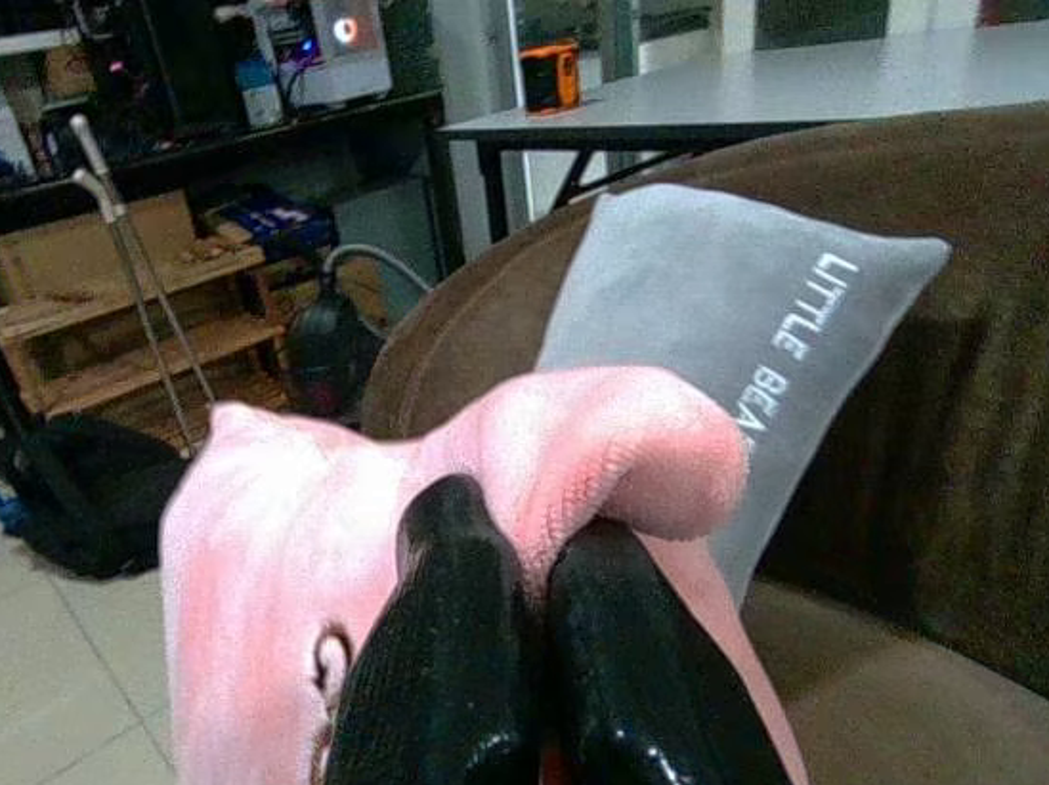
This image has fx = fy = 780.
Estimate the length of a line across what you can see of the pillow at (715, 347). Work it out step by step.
Physical span: about 23.1 cm
Edges: (573, 262), (832, 417)
Span in the image = sqrt((832 - 573)^2 + (417 - 262)^2) = 302 px
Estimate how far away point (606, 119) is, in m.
0.960
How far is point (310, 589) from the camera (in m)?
0.148
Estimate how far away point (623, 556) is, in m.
0.075
